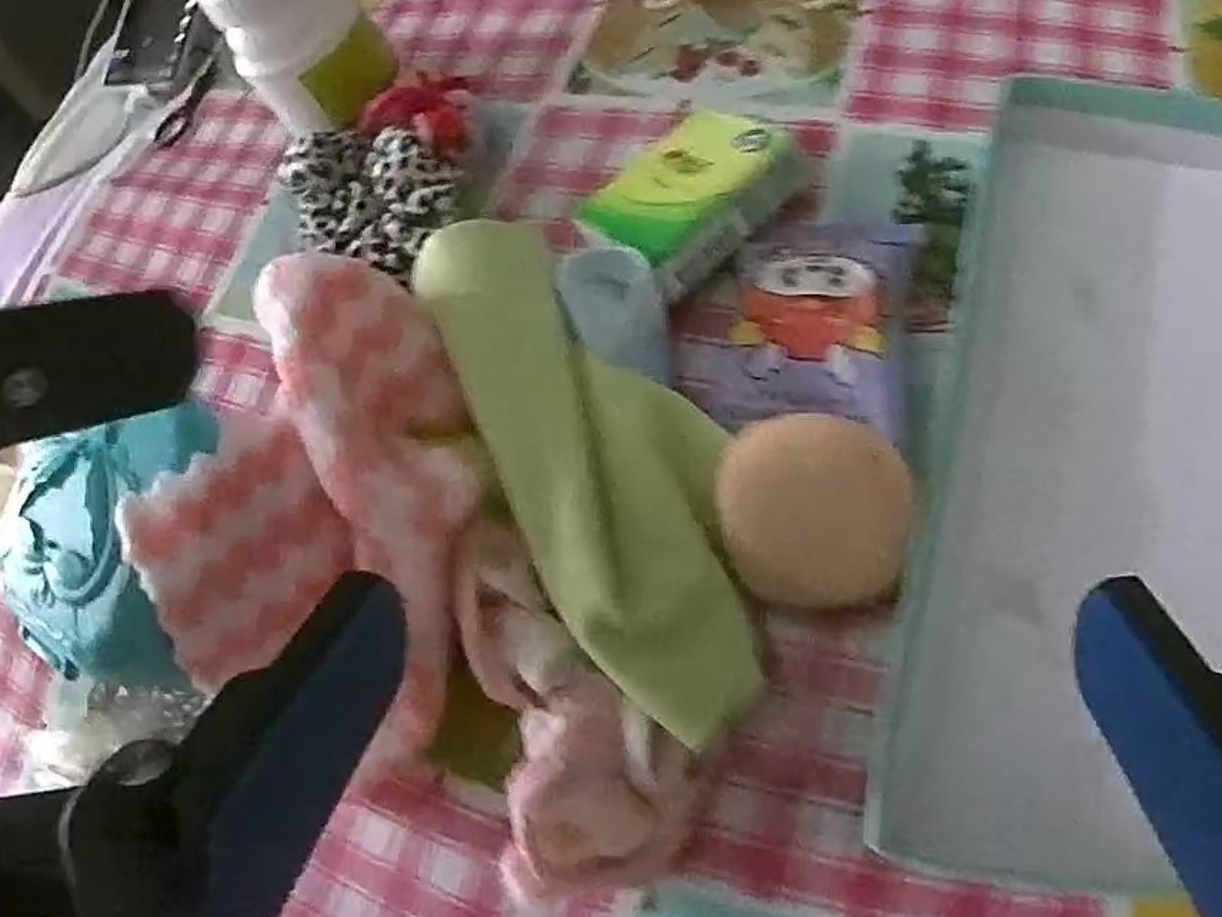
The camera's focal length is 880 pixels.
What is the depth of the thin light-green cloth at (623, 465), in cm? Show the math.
Physical size ~ 5.7 cm
Edges: (513, 515), (716, 424)
Size in pixels = sqrt((716 - 513)**2 + (515 - 424)**2) = 222 px
Distance from the camera = focal length * physical size / size in pixels = 880 * 5.7 / 222 = 22.6 cm
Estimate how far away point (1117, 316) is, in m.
0.247
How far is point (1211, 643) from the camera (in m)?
0.194
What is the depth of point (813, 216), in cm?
29.0
